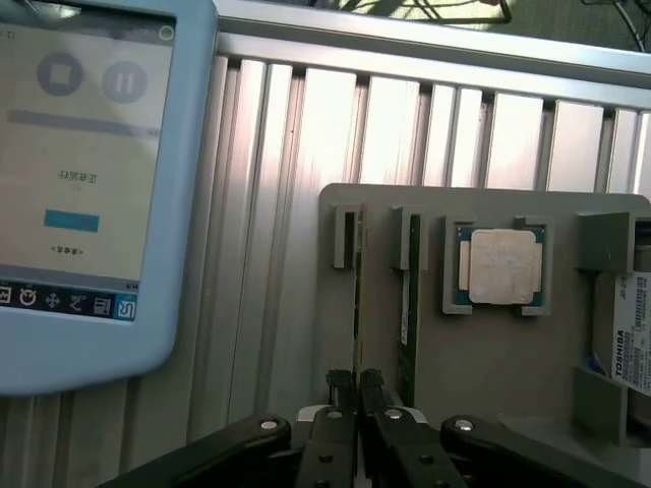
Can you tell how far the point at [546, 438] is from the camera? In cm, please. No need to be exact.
23
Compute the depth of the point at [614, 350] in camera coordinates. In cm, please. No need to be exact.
22
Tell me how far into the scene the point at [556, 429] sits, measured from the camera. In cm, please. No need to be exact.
25
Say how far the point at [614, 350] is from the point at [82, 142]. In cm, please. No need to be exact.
31
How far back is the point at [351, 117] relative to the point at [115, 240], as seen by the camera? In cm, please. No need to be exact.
4
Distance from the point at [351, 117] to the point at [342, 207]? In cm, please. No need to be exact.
7
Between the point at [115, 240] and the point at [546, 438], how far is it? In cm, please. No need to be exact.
27
